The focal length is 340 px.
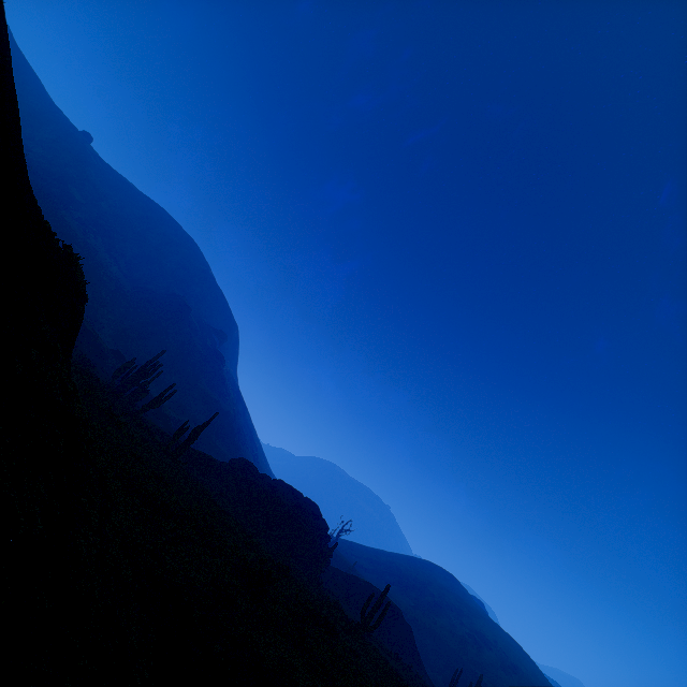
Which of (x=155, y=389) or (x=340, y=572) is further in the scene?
(x=155, y=389)

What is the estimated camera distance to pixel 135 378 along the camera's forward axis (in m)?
30.4

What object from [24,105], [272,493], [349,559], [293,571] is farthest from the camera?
[24,105]

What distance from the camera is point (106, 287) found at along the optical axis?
2474 inches

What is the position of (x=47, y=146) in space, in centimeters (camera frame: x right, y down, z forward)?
(-6516, -4340, 7569)

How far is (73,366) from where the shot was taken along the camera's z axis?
69.7 ft

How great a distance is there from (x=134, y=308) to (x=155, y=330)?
5851 mm

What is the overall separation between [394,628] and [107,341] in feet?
179

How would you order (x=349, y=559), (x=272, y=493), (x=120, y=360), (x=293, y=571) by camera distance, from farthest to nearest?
(x=349, y=559)
(x=120, y=360)
(x=272, y=493)
(x=293, y=571)

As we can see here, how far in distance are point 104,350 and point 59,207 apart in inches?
1583

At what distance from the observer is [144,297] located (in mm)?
72188

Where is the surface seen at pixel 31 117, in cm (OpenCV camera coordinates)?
(-7041, -5102, 7756)

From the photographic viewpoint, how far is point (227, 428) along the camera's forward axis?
67750 mm

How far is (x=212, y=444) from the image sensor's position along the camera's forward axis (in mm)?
59812

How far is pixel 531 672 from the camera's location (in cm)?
6388

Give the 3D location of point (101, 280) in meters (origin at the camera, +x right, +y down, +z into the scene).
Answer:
(-43.84, -11.37, 62.22)

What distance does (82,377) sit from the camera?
62.2ft

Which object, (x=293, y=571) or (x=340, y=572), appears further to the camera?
(x=340, y=572)

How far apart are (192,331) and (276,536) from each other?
61425 millimetres

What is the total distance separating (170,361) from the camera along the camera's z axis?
64688 millimetres

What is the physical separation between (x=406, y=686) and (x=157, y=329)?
67338 millimetres

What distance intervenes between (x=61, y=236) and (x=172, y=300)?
78.5 ft

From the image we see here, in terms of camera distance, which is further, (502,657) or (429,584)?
(429,584)
